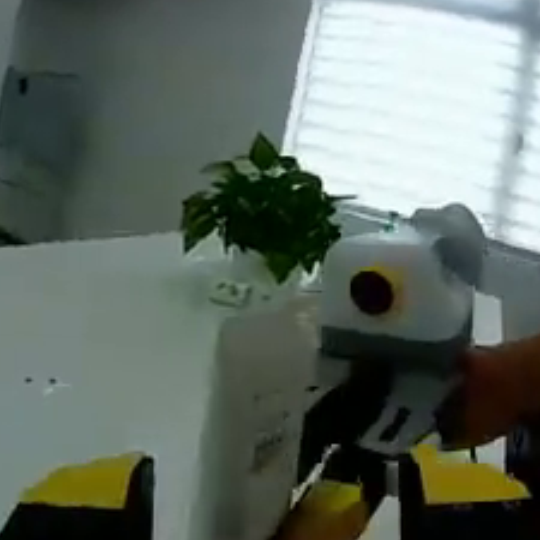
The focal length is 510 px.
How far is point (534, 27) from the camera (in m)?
2.16
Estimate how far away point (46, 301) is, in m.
0.89
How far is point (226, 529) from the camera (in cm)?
14.1
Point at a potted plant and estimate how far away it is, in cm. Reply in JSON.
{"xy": [270, 207], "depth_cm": 105.9}
